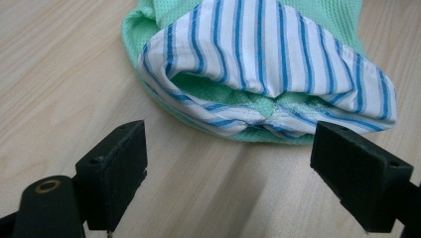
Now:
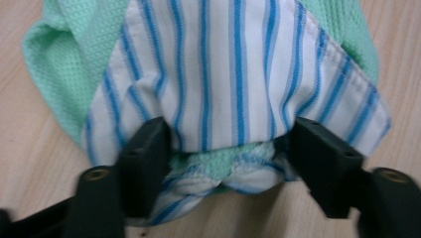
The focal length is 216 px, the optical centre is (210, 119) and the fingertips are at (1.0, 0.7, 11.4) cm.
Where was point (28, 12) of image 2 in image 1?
[123, 8]
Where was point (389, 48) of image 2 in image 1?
[385, 67]
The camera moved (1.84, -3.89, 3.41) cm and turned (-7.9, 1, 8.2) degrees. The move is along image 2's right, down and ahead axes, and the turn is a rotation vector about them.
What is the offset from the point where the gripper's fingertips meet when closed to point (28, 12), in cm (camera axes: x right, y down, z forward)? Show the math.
Same point in image 1: (123, 8)
Lens distortion: small
Without the rotation = (123, 8) rotated by (7.9, -1, -8.2) degrees = (93, -18)
Disparity in x = 93 − 28 = 65 px
Pixels from centre = 93 − 210 = -117 px
Depth = (focal length × move right − pixels from centre × move ahead) ÷ disparity = (216 × 1.84 − (-117) × 3.41) ÷ 65 = (397.44 − (-398.97)) ÷ 65 = 796.41 ÷ 65 = 12.3 cm
Right of the camera = (x − centre x) × depth ÷ focal length = (28 − 210) × 12.3 ÷ 216 = -10.4 cm
Down from the camera = (y − centre y) × depth ÷ focal length = (12 − 119) × 12.3 ÷ 216 = -6.1 cm
From the fingertips = (right, down, depth) − fingertips = (-10.4, -6.1, 12.3) − (1.0, 0.7, 11.4) = (-11.4, -6.8, 0.9) cm
If I closed now, would that point be between the fingertips? no
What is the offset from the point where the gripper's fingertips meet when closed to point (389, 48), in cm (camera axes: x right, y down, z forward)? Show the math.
Same point in image 1: (385, 67)
Lens distortion: small
Without the rotation = (385, 67) rotated by (7.9, -1, -8.2) degrees = (376, 10)
Disparity in y = 10 − 48 = -38 px
Pixels from centre = 10 − 119 = -109 px
Depth = (focal length × move down − pixels from centre × move ahead) ÷ disparity = (216 × (-3.89) − (-109) × 3.41) ÷ (-38) = (-840.24 − (-371.69)) ÷ (-38) = -468.55 ÷ (-38) = 12.3 cm
Right of the camera = (x − centre x) × depth ÷ focal length = (389 − 210) × 12.3 ÷ 216 = 10.2 cm
Down from the camera = (y − centre y) × depth ÷ focal length = (48 − 119) × 12.3 ÷ 216 = -4.0 cm
From the fingertips = (right, down, depth) − fingertips = (10.2, -4.0, 12.3) − (1.0, 0.7, 11.4) = (9.2, -4.7, 0.9) cm
If I closed now, would that point be between the fingertips? no
